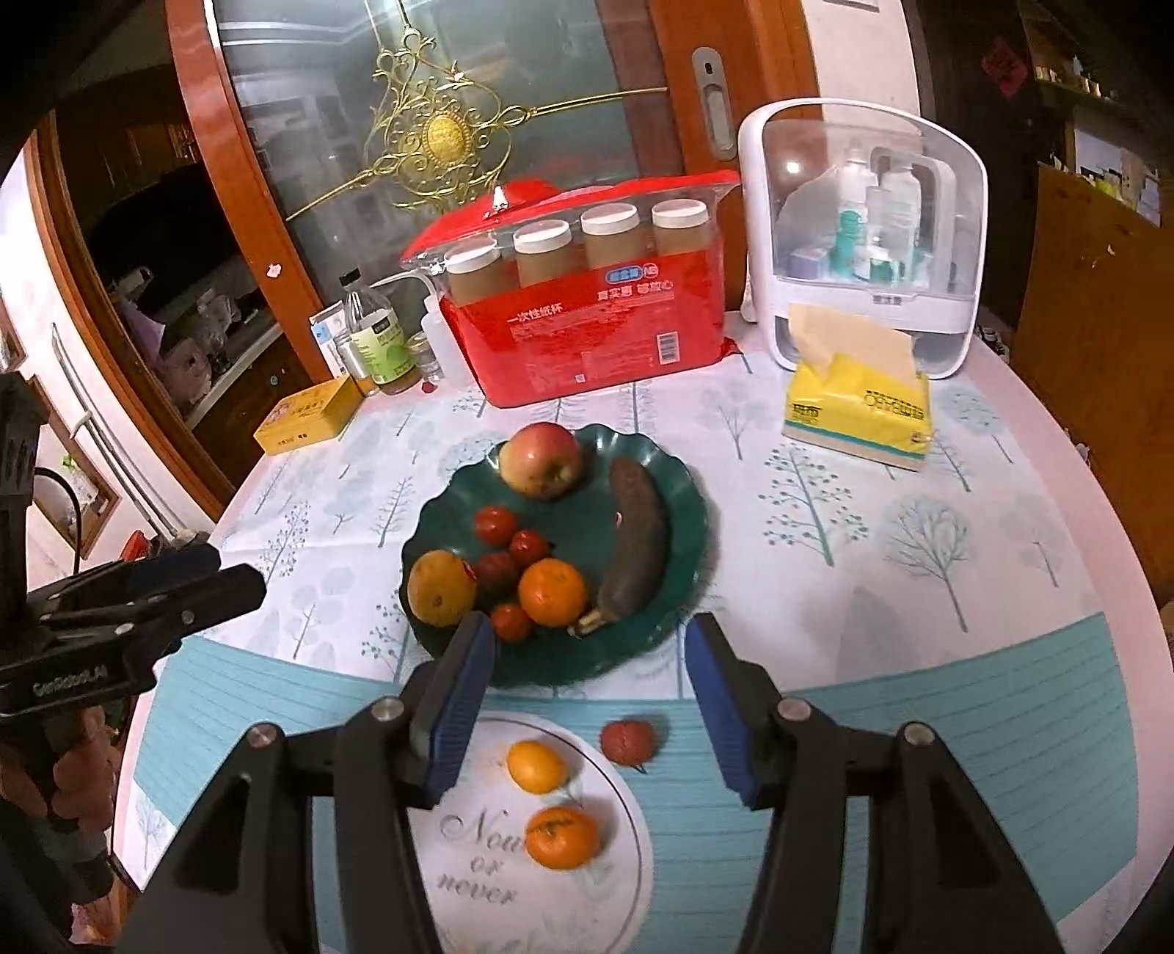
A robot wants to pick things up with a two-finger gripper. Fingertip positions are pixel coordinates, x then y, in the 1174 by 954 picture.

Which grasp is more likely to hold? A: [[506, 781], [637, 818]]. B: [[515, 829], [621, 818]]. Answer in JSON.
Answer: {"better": "B", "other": "slips"}

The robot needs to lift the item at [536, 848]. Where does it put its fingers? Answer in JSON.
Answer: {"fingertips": [[528, 808], [608, 871]]}

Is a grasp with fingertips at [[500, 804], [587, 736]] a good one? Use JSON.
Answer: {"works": true}

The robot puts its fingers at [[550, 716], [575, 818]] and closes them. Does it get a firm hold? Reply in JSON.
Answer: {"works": false, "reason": "blocked"}

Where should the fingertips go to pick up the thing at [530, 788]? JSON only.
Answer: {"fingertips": [[523, 807], [561, 734]]}

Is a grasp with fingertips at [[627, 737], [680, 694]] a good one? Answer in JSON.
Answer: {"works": false, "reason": "finger_hits_object"}

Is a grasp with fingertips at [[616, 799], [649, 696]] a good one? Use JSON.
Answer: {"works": true}

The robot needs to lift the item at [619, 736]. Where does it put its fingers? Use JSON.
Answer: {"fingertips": [[629, 784], [630, 711]]}

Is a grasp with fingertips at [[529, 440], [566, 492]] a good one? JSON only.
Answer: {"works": true}

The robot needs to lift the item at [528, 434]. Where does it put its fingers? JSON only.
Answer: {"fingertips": [[495, 492], [588, 440]]}

